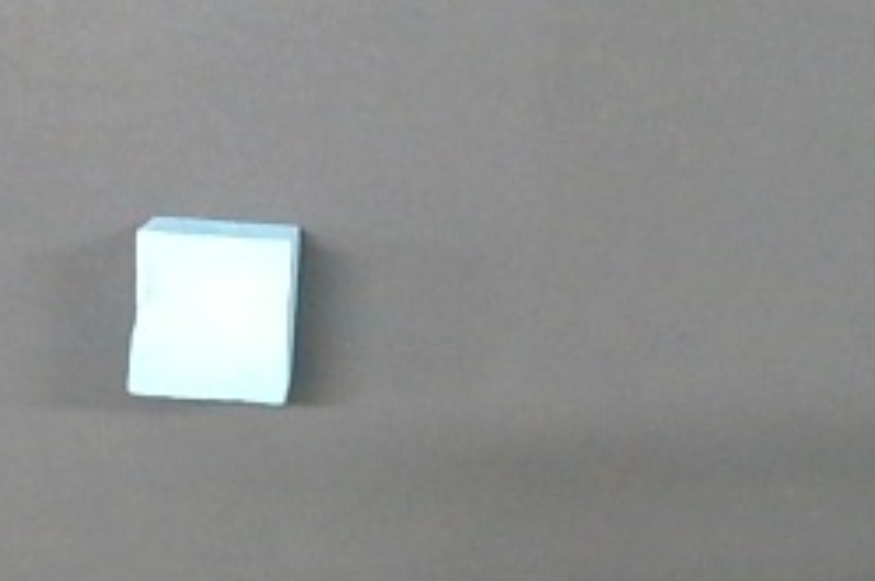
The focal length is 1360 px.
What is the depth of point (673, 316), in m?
0.558
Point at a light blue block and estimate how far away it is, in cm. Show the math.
Pixel: (215, 313)
Edges: (208, 404), (220, 223)
Size in pixels = sqrt((220 - 208)^2 + (404 - 223)^2) = 181 px
Physical size: about 6.7 cm
Depth = focal length * physical size / size in pixels = 1360 * 6.7 / 181 = 50.3 cm
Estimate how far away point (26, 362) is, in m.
0.561
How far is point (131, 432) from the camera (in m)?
0.569
